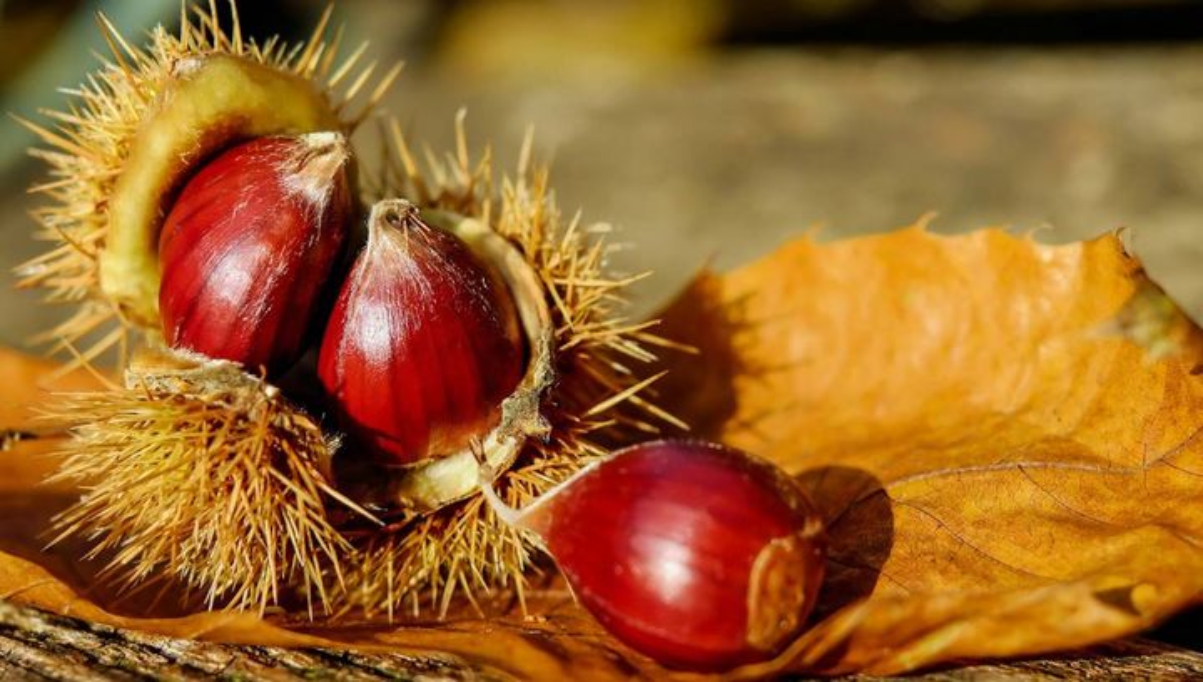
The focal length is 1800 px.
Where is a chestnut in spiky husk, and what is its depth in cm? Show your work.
Position in the image: (435, 356)
Opposite edges: (431, 507), (438, 229)
Size in the image = √((438 - 431)² + (507 - 229)²) = 278 px
Physical size ≈ 3.0 cm
Depth = focal length × physical size / size in the image = 1800 × 3.0 / 278 = 19.4 cm
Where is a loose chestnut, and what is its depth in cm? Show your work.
Position in the image: (684, 552)
Opposite edges: (483, 488), (817, 589)
Size in the image = √((817 - 483)² + (589 - 488)²) = 349 px
Physical size ≈ 3.4 cm
Depth = focal length × physical size / size in the image = 1800 × 3.4 / 349 = 17.5 cm
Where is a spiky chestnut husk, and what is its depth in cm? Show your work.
Position in the image: (565, 410)
Opposite edges: (445, 610), (530, 144)
Size in the image = √((530 - 445)² + (610 - 144)²) = 474 px
Physical size ≈ 5.5 cm
Depth = focal length × physical size / size in the image = 1800 × 5.5 / 474 = 20.9 cm
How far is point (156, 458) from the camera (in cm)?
18.6
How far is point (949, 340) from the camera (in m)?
0.216
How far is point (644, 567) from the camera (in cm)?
17.4
